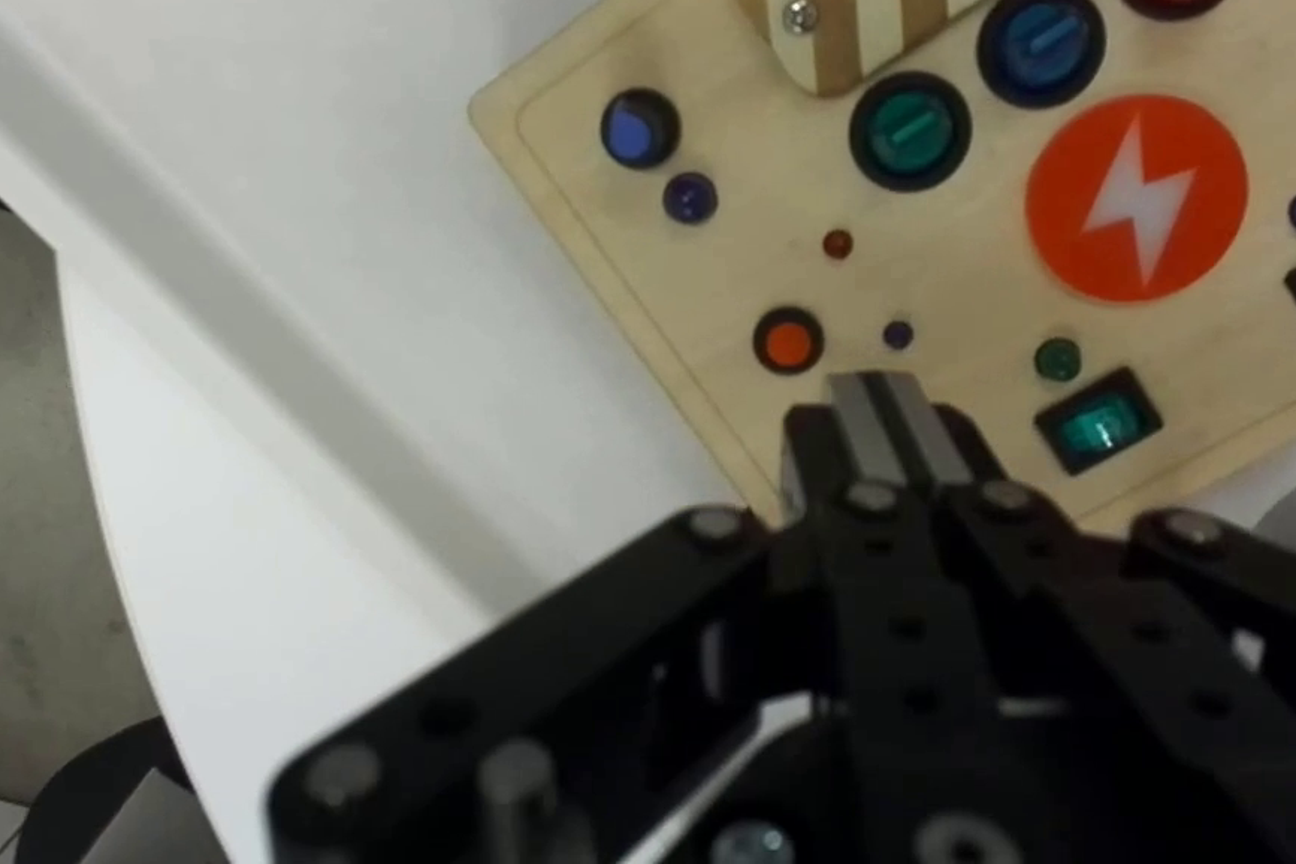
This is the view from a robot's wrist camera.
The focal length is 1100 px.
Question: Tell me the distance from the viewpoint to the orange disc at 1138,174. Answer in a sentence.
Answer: The picture puts the orange disc at 1138,174 at a depth of 198 millimeters.

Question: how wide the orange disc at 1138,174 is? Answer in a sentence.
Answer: The orange disc at 1138,174 is roughly 39 millimeters across.

